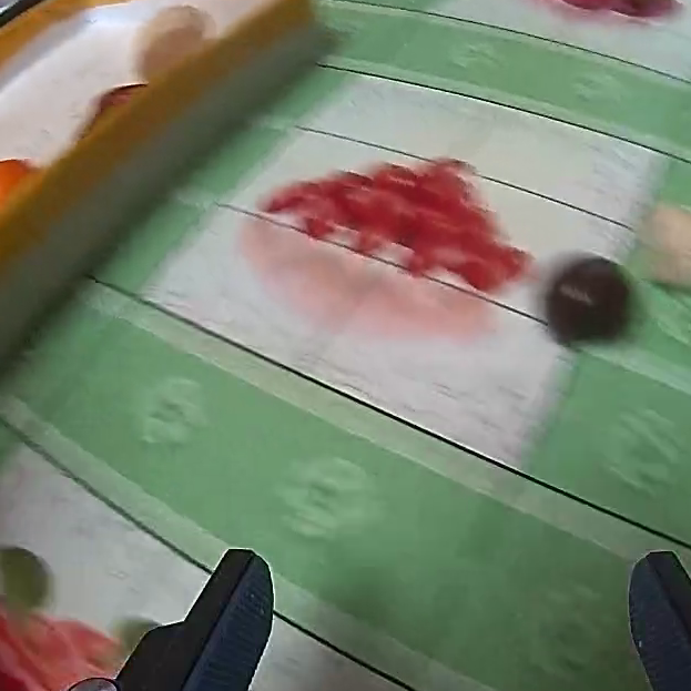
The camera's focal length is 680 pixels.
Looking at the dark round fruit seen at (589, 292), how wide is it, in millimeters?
about 23 millimeters

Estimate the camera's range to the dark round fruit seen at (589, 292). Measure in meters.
about 0.176 meters

